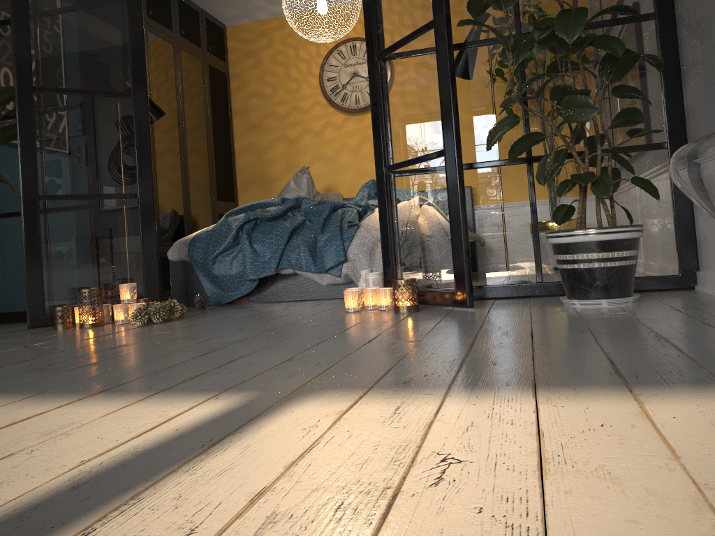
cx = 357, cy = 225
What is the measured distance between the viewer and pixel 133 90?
337 centimetres

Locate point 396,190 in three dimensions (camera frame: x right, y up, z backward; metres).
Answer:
(0.19, 0.17, -2.93)

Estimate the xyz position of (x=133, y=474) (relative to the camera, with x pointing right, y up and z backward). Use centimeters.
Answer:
(-30, -33, -82)

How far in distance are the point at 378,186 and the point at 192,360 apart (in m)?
1.53

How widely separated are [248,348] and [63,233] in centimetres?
174

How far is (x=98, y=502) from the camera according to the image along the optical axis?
734 millimetres

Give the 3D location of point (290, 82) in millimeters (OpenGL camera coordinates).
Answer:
(-652, 1407, -6042)

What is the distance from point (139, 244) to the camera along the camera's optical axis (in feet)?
10.9

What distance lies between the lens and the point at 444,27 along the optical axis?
2.54 meters

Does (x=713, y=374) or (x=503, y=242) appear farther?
(x=503, y=242)

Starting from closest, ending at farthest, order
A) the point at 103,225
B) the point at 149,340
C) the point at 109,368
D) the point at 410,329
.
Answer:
the point at 109,368, the point at 410,329, the point at 149,340, the point at 103,225

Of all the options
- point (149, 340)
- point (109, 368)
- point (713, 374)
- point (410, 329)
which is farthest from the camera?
point (149, 340)

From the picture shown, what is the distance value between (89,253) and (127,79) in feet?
3.18

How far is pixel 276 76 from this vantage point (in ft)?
20.0

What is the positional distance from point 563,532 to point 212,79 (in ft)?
18.8

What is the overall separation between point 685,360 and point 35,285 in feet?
9.49

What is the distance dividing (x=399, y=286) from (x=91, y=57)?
6.66ft

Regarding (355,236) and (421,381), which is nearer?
(421,381)

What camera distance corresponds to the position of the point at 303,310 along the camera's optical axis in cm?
307

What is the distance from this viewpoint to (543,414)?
96cm

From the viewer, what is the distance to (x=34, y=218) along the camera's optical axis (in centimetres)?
308

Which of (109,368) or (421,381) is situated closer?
(421,381)

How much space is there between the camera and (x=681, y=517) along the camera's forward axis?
0.58m
